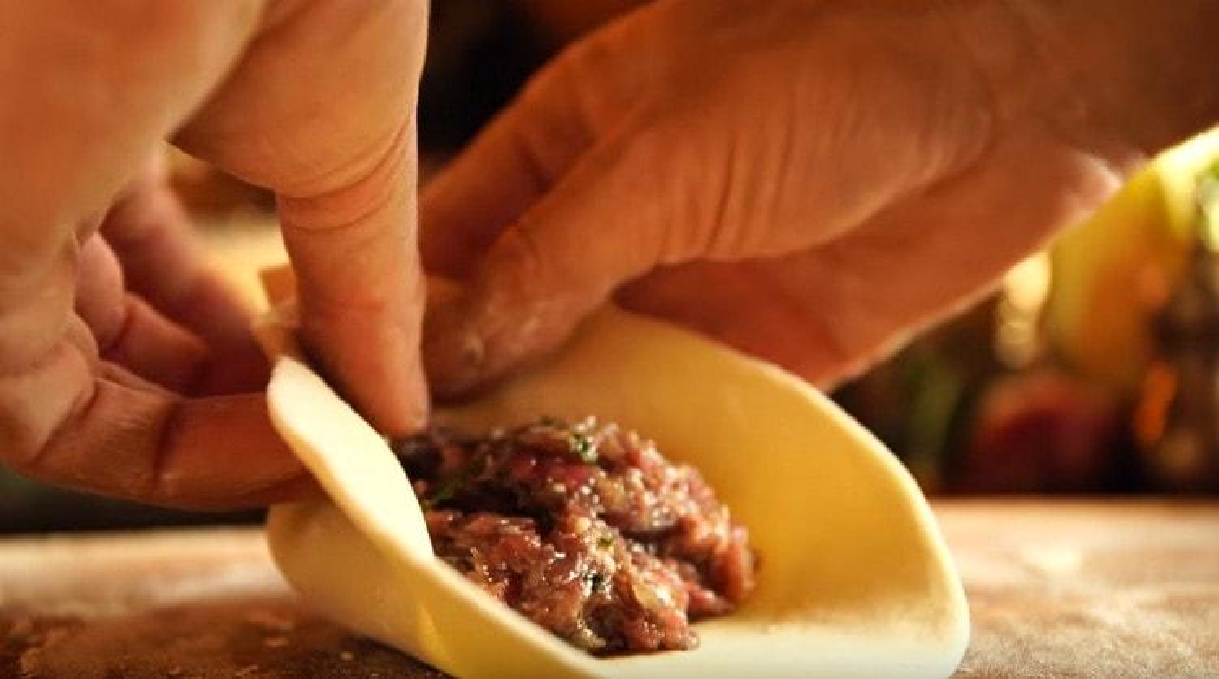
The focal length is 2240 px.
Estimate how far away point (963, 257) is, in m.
0.37
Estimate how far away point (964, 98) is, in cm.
34.2
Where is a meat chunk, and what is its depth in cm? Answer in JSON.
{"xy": [582, 531], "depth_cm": 29.0}
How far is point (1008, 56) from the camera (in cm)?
34.6
